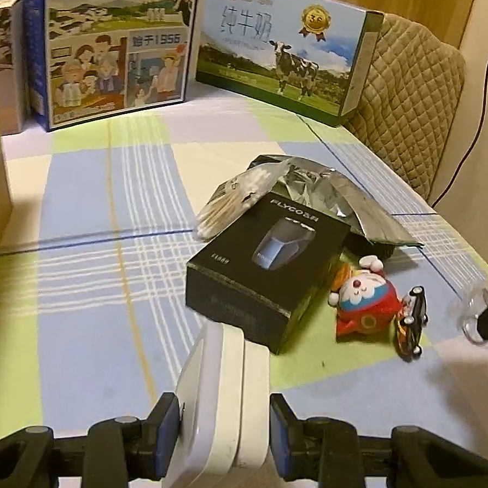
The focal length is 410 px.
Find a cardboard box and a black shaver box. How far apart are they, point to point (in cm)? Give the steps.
Cardboard box: pixel (300, 51), depth ≈ 53.1 cm
Black shaver box: pixel (257, 276), depth ≈ 26.5 cm
Offset in the image plane ≈ 37.5 cm
Depth offset = 53.1 - 26.5 = 26.6 cm
Straight-line distance = sqrt(offset in the image plane^2 + depth offset^2) = sqrt(37.5^2 + 26.6^2) = 46.0 cm
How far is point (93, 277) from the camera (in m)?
0.307
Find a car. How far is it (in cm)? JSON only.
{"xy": [410, 320], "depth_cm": 27.6}
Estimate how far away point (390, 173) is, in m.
0.513
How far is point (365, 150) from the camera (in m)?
0.549
